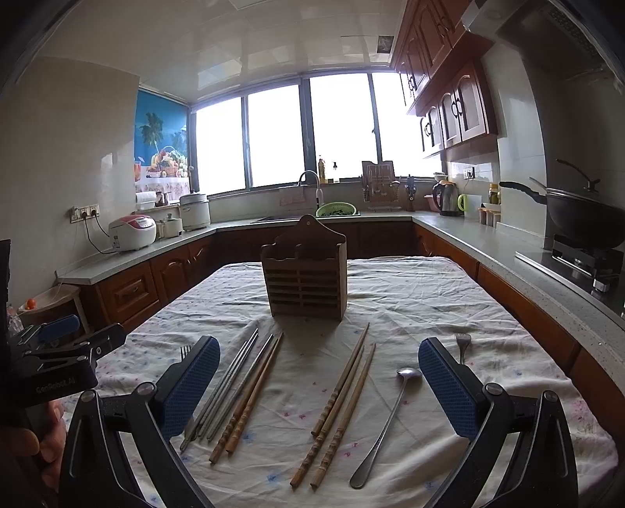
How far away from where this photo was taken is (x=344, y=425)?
0.689 ft

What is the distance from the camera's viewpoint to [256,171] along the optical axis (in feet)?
7.539

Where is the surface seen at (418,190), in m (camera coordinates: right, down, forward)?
(0.852, -0.654, 1.828)

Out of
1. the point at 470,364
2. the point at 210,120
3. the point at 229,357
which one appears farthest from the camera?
the point at 210,120

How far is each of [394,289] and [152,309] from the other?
120.7cm

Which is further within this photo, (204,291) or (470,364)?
(204,291)

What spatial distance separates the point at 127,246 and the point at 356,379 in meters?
1.483

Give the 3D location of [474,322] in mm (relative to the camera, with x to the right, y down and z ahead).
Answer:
(274, 96, 350)

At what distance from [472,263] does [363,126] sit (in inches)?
75.21

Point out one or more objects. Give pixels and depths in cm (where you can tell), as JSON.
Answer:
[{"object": "wooden utensil holder", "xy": [306, 270], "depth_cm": 41.9}, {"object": "spoon", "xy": [385, 422], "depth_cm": 20.8}, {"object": "wok", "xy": [586, 215]}, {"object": "kettle", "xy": [449, 197], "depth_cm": 143.0}]

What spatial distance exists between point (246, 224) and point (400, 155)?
1.553m

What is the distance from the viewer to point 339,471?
0.158 m

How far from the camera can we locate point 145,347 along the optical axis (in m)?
0.350

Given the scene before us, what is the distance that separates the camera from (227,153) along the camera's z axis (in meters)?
2.264

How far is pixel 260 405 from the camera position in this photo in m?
0.247

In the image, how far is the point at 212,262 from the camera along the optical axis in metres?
1.683

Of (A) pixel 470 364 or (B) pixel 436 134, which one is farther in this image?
(B) pixel 436 134

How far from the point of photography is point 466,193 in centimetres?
158.9
